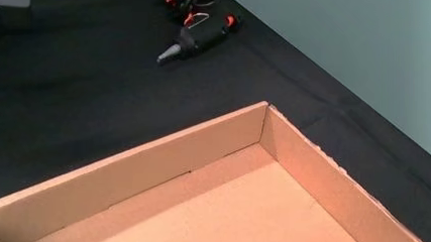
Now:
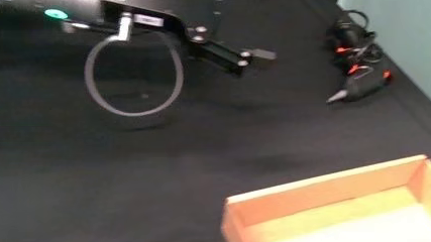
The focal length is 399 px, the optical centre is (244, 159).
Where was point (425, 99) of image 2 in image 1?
[280, 41]
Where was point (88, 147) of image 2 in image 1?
out of view
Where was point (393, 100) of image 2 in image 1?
[242, 48]
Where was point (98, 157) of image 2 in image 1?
out of view
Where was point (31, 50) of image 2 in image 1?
out of view
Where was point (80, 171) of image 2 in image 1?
out of view
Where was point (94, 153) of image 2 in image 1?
out of view
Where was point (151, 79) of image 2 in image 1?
out of view
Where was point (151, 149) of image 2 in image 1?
out of view
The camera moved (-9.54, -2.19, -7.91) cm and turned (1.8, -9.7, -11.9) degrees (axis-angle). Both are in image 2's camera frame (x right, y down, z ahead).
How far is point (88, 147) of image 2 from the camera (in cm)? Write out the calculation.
Match in image 1: out of view, so can't triangulate
Estimated depth ≈ 36.0 cm
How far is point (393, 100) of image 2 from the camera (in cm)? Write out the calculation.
Match in image 1: (242, 48)
Lens distortion: small
Without the rotation = (242, 48) rotated by (-1.8, 9.7, 11.9) degrees = (331, 68)
Parallax in x = 331 - 393 = -62 px
Pixels from centre = 331 - 244 = 87 px
Depth = (focal length × move right - pixels from centre × move ahead) / parallax = (399 × (-9.54) - 87 × (-7.91)) / (-62) = (-3806.46 - (-688.17)) / (-62) = -3118.29 / (-62) = 50.3 cm
